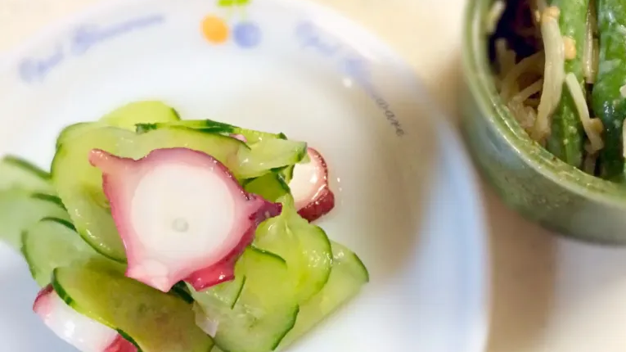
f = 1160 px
distance from the sliced cucumber at (133, 146) to the green bean at (619, 40) is roughly 12.5 cm
The green bean at (619, 40) sits 28.1 cm from the camera.
The depth of the sliced cucumber at (133, 146) is 29.7 cm.
From the viewpoint of this photo, the point at (327, 178) is 32.4 cm away.
The point at (185, 222) and the point at (605, 101) sit about 10.7 cm from each other.
The distance separating the point at (327, 178) and the point at (541, 117) is roughly 6.9 cm.
The camera sees the point at (605, 101) at a depth of 28.0 cm.
Seen from the camera, the point at (185, 222) lies at a depth of 28.5 cm.
